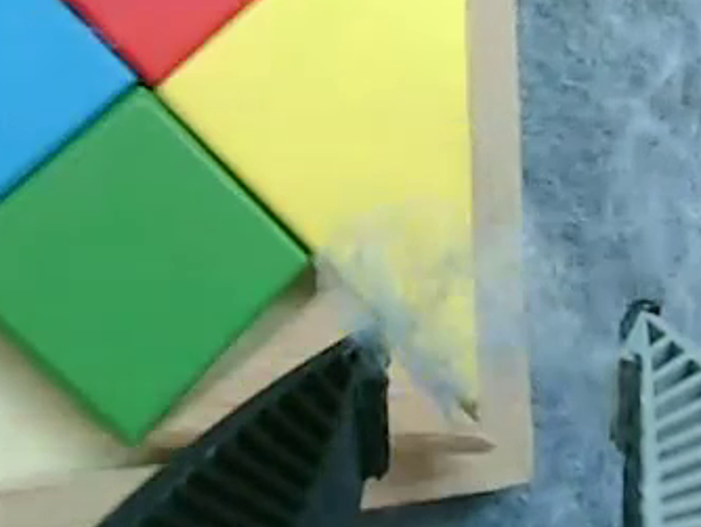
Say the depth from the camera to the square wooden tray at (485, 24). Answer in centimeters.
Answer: 15.2 centimeters.
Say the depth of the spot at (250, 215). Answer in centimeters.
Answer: 13.5 centimeters.
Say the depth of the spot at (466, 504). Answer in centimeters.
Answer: 15.5 centimeters.
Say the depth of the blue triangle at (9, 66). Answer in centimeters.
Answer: 12.5 centimeters.
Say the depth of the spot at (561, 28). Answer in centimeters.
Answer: 16.8 centimeters.
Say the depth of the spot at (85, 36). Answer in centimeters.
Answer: 12.9 centimeters.
